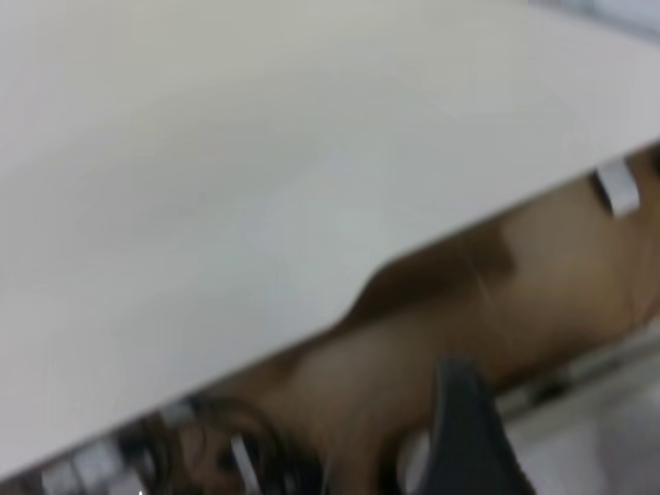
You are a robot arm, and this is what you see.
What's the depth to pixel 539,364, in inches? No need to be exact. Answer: About 57 in.
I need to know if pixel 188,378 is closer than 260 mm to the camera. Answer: No.
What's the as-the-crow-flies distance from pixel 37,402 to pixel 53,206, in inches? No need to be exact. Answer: About 5 in.
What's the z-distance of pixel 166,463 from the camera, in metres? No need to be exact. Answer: About 1.36 m.
